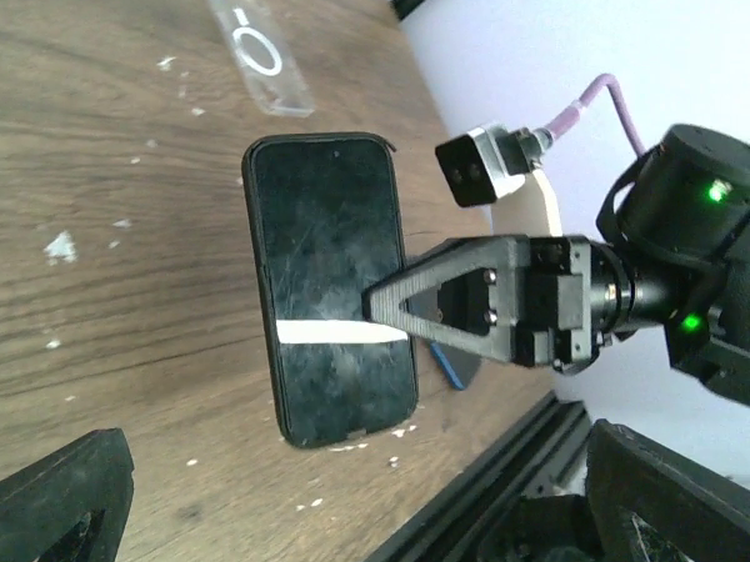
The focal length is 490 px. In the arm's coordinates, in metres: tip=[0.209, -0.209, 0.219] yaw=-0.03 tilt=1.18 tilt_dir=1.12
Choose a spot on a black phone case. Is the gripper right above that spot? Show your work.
Black phone case: at (251, 192)
Spot straight below the gripper: (36, 532)
Offset right in the picture ≈ 0.015 m
Offset up in the picture ≈ 0.135 m
Picture right, in the arm's axes = (cos(yaw), sin(yaw)) = (cos(-0.03), sin(-0.03)) = (1.000, -0.030)
Picture up, in the arm's axes = (-sin(yaw), cos(yaw)) = (0.030, 1.000)
Move = offset right × picture right + offset up × picture up = 0.015 × (1.000, -0.030) + 0.135 × (0.030, 1.000) = (0.019, 0.135) m
Target = tip + move = (0.209, -0.209) + (0.019, 0.135) = (0.228, -0.074) m
Distance to move = √(0.019² + 0.135²) = 0.136 m
Lined up (within 0.02 m)? 0.136 ≥ 0.02, so no
